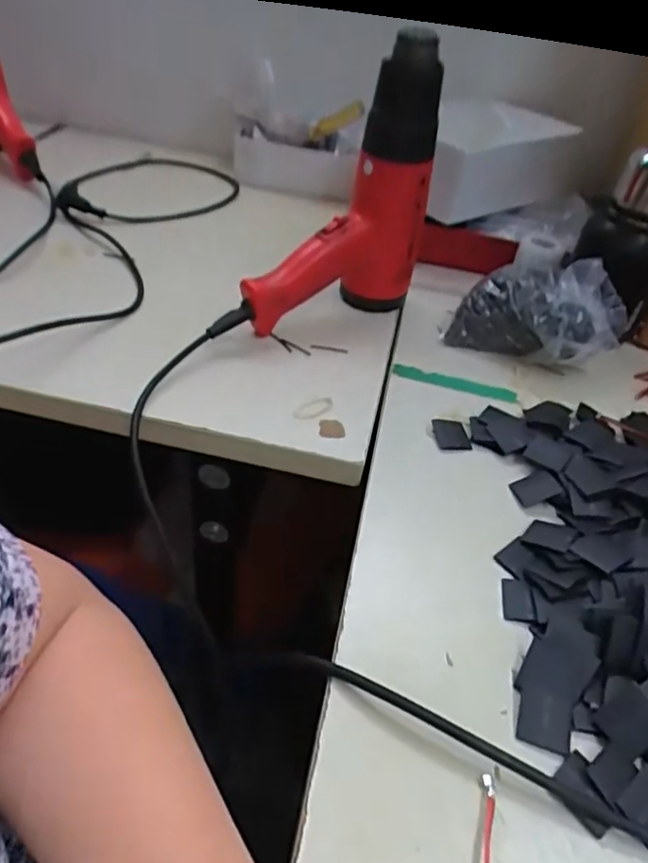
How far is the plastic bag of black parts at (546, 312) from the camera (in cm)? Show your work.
Opposite edges: (443, 332), (628, 316)
Physical size ≈ 17.7 cm
Size in the image = √((628 - 443)² + (332 - 316)²) = 186 px
Focal length ≈ 610 px
Distance = focal length · physical size / size in the image = 610 · 17.7 / 186 = 58.0 cm
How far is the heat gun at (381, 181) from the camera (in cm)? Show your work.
Opposite edges: (438, 44), (256, 336)
Physical size ≈ 30.6 cm
Size in the image = √((438 - 256)² + (336 - 44)²) = 344 px
Distance = focal length · physical size / size in the image = 610 · 30.6 / 344 = 54.3 cm
